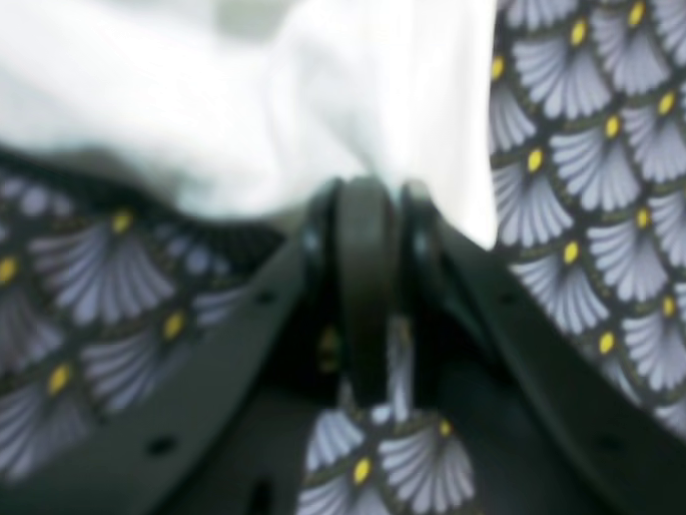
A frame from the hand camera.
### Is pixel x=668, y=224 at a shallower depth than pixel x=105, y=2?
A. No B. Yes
A

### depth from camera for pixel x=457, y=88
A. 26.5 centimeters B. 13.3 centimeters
B

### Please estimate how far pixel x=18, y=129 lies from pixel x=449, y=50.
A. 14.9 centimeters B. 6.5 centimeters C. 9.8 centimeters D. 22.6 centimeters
C

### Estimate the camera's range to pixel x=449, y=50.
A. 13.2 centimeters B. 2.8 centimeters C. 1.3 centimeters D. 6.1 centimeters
A

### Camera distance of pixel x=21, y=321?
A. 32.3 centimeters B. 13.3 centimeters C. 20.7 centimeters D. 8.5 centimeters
B

